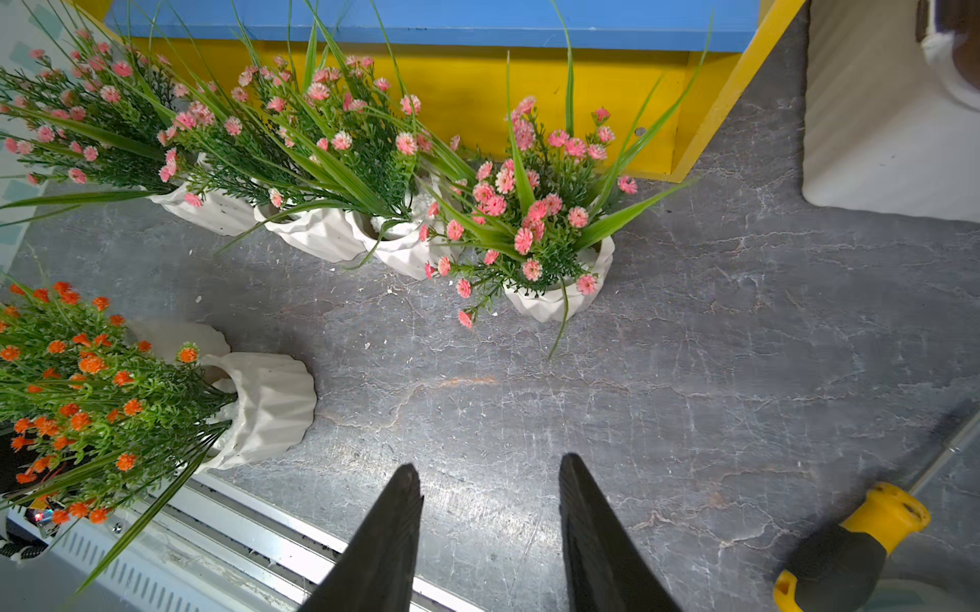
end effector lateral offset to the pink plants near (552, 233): Right: 3 cm.
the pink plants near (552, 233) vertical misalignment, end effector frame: Up: 4 cm.
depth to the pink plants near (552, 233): 17 cm.
